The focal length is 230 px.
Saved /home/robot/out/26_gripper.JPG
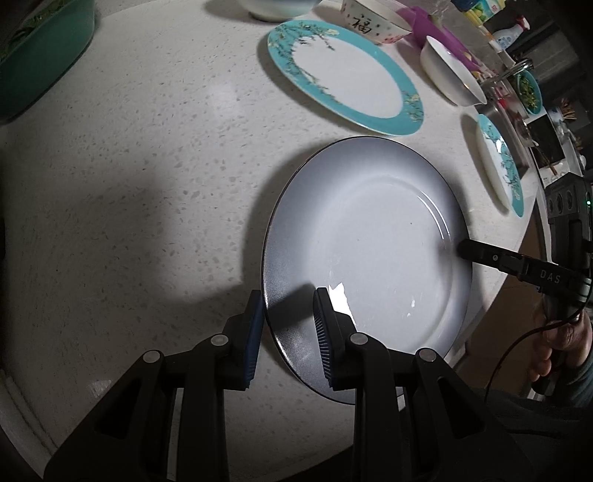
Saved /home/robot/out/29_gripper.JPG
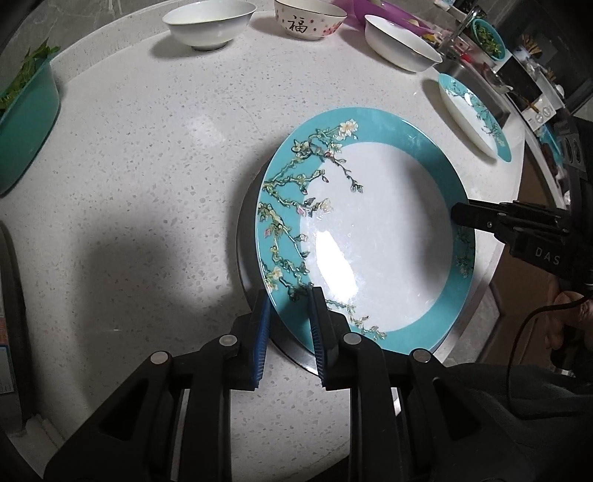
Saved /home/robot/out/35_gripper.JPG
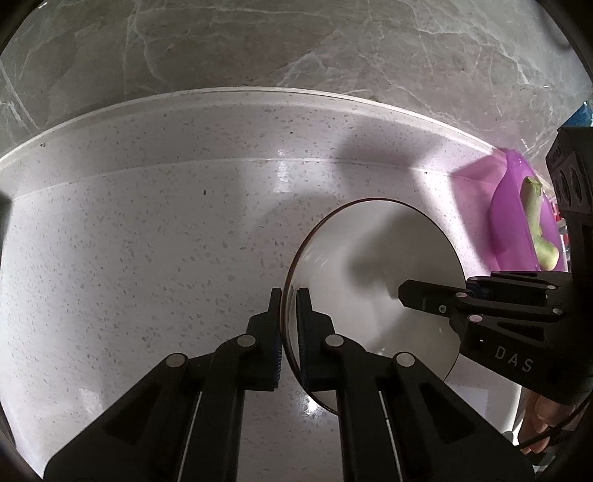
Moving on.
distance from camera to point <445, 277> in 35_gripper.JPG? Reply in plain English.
The distance from the camera to point <445, 277> in 35_gripper.JPG is 12.9 centimetres.
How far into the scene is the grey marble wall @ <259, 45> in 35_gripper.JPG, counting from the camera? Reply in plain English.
The photo places the grey marble wall @ <259, 45> in 35_gripper.JPG at a depth of 7.0 centimetres.
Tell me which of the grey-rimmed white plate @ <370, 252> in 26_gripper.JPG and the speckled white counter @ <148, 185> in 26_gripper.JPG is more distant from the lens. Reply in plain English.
Of the two, the grey-rimmed white plate @ <370, 252> in 26_gripper.JPG and the speckled white counter @ <148, 185> in 26_gripper.JPG, the farther is the grey-rimmed white plate.
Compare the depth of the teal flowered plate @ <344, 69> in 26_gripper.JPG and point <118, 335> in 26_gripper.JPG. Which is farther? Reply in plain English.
Of the pair the teal flowered plate @ <344, 69> in 26_gripper.JPG and point <118, 335> in 26_gripper.JPG, the one farther out is the teal flowered plate @ <344, 69> in 26_gripper.JPG.
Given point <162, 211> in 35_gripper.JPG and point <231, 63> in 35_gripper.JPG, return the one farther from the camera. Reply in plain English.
Measured from the camera, the farther of point <162, 211> in 35_gripper.JPG and point <231, 63> in 35_gripper.JPG is point <162, 211> in 35_gripper.JPG.
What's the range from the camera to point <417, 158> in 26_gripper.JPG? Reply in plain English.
Seen from the camera, point <417, 158> in 26_gripper.JPG lies at a depth of 16.0 centimetres.
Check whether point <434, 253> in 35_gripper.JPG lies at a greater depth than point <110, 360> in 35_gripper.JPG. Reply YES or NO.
YES
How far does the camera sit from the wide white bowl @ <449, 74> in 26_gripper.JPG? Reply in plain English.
The depth of the wide white bowl @ <449, 74> in 26_gripper.JPG is 21.6 centimetres.
